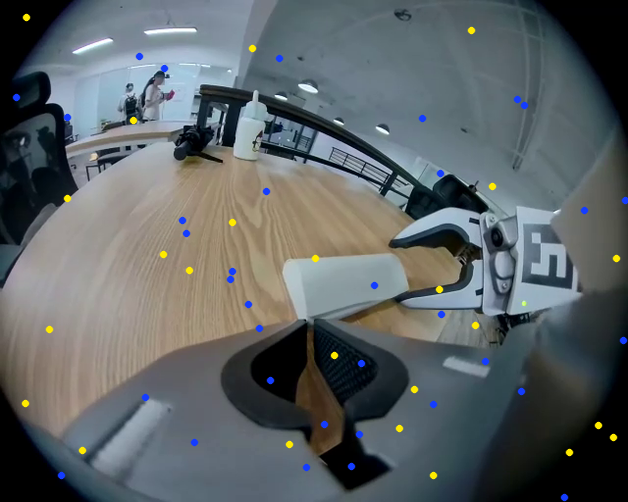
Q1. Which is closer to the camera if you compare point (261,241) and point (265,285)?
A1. point (265,285)

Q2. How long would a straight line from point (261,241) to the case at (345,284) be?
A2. 108mm

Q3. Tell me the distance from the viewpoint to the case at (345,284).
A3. 140mm

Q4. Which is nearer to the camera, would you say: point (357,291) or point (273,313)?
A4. point (273,313)

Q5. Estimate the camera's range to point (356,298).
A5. 139mm

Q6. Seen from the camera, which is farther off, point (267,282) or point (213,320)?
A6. point (267,282)

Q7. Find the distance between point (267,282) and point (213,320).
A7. 59mm

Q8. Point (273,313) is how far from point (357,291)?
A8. 84mm

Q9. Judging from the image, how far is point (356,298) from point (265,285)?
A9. 90mm

